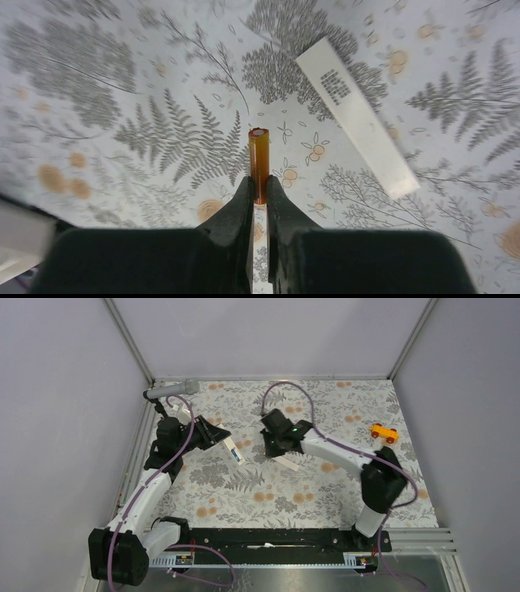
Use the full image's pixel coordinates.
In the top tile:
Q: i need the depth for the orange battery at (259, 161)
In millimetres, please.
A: 148 mm
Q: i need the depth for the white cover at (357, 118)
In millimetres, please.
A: 218 mm
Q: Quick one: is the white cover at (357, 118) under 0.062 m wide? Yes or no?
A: yes
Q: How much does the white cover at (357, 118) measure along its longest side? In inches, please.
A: 5.9 in
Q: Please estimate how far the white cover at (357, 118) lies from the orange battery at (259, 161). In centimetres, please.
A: 11.2 cm
